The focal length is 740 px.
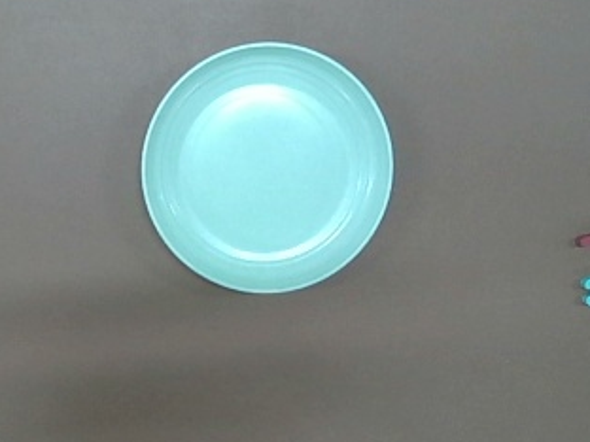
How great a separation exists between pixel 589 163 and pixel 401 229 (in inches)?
6.49

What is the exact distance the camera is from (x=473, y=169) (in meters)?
0.632

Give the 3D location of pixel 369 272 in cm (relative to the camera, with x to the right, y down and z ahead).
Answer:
(6.0, 4.3, 62.9)

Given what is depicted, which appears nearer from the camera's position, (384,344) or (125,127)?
(125,127)

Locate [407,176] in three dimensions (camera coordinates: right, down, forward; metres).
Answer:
(0.090, -0.037, 0.623)

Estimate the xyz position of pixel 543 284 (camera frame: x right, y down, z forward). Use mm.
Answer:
(207, 54, 656)

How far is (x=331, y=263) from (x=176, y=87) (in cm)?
18.6

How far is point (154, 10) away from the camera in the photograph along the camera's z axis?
0.569 m

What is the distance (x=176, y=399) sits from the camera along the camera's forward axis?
2.018 ft

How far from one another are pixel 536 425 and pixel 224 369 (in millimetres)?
278

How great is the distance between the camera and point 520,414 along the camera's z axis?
669mm

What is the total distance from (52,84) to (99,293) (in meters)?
0.175

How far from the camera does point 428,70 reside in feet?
2.013

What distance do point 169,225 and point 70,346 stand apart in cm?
13.5

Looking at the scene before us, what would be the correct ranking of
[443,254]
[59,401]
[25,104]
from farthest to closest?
[443,254] → [59,401] → [25,104]

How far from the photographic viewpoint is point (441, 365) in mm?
651

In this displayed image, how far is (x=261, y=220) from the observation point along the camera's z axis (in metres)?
0.600

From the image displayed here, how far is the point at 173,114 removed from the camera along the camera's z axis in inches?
22.24

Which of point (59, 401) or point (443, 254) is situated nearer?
point (59, 401)

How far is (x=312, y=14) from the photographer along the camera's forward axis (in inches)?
23.29

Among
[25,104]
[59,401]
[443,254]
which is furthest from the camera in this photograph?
[443,254]

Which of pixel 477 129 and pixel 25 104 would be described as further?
pixel 477 129

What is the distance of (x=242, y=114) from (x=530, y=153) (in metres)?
0.241
